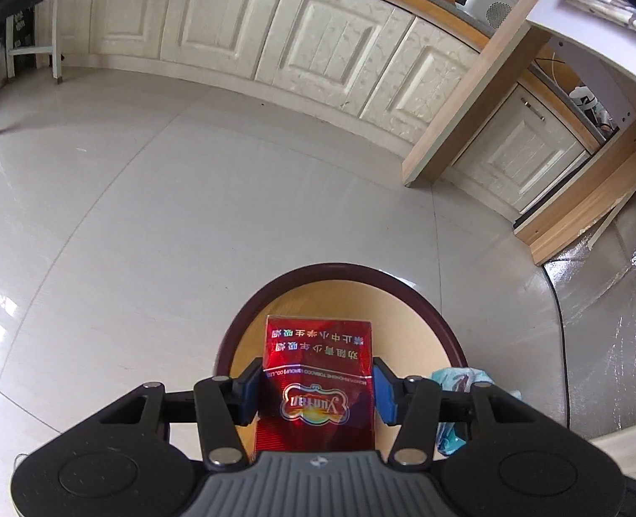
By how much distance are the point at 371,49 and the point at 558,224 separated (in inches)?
33.82

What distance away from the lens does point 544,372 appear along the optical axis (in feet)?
2.260

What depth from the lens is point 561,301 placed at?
0.870m

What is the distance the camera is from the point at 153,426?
0.217 ft

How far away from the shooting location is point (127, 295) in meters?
0.445

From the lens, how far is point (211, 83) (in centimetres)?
85.7

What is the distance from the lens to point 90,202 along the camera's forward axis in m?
0.510

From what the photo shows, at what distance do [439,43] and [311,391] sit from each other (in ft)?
2.890

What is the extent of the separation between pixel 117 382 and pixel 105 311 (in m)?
0.119

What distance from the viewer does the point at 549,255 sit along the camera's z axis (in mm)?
918

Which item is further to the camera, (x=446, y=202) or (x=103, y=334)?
(x=446, y=202)

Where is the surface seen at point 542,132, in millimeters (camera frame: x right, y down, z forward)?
(689, -414, 732)

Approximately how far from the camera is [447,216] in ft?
2.889

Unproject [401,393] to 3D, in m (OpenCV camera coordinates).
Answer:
(0.030, 0.048, 0.102)

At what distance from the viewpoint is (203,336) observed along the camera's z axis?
0.457 meters

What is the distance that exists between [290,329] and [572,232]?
112.8cm

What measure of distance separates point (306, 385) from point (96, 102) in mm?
1010

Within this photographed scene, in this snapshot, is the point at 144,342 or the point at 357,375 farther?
the point at 144,342

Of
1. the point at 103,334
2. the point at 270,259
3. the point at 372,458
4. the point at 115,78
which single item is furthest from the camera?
the point at 115,78

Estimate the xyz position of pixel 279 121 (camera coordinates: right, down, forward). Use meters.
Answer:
(-0.113, -0.404, 0.854)

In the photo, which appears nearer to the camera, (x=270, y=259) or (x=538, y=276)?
(x=270, y=259)

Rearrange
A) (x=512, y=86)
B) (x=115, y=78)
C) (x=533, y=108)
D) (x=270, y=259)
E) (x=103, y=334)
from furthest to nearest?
(x=115, y=78) > (x=533, y=108) > (x=512, y=86) > (x=270, y=259) > (x=103, y=334)

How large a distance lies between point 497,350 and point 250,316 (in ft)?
2.214
